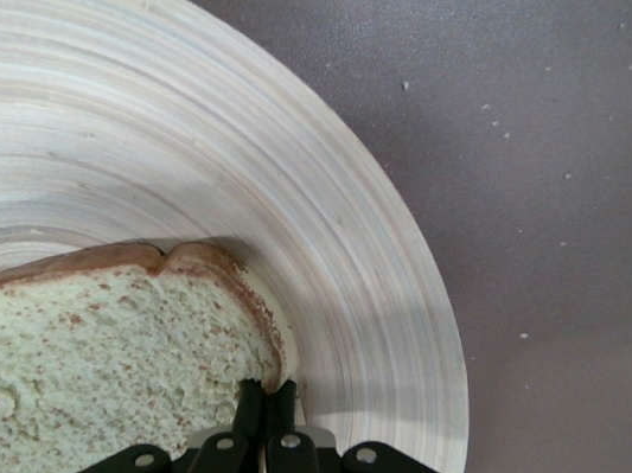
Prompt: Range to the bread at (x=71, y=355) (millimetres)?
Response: Around 150 millimetres.

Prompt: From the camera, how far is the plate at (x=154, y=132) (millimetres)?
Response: Around 137 millimetres.

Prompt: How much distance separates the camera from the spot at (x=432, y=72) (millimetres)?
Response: Around 158 millimetres.

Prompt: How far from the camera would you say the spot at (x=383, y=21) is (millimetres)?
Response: Around 154 millimetres.

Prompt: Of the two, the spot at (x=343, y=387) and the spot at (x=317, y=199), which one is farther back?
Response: The spot at (x=343, y=387).

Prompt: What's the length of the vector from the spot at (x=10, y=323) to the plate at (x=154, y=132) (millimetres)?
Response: Around 82 millimetres.

